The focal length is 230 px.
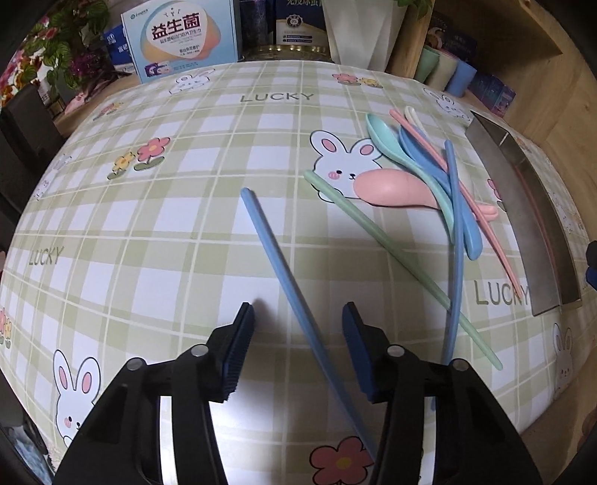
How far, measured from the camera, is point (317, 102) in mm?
238

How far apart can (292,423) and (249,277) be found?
0.302ft

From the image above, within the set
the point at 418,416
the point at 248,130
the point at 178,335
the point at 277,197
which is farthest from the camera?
the point at 248,130

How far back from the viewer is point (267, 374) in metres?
0.113

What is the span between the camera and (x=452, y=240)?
0.496 feet

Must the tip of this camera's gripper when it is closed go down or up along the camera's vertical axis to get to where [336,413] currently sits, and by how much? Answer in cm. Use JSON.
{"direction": "down", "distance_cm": 5.7}

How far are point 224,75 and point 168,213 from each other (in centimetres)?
28.8

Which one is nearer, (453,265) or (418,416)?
(418,416)

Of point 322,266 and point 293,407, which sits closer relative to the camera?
point 293,407

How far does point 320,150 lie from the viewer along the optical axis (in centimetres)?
19.3

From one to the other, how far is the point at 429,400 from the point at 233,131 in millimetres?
281

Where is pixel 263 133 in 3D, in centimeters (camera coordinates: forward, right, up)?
(20.4, -3.3, 11.2)

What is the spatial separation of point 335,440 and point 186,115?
0.341m

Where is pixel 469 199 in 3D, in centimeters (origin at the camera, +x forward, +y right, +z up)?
(16.0, 15.4, 4.3)

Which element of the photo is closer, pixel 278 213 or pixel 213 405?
pixel 213 405

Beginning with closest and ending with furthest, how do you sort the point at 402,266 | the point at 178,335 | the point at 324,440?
the point at 324,440, the point at 178,335, the point at 402,266

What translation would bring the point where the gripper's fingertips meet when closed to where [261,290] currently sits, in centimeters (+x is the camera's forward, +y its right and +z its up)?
(0.5, -2.1, 1.0)

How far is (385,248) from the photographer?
15.1 cm

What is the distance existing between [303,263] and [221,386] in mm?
93

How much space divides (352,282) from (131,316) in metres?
0.150

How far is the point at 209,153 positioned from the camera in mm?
189

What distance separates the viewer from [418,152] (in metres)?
0.185

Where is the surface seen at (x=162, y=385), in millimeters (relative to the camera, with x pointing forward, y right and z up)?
(61, -48, -49)

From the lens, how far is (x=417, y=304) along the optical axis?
0.133 m

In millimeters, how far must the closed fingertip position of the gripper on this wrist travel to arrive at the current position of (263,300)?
20

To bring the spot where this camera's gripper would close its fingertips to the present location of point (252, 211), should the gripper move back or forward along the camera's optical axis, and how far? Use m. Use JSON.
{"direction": "forward", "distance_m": 0.028}

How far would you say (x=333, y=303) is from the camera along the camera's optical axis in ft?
0.436
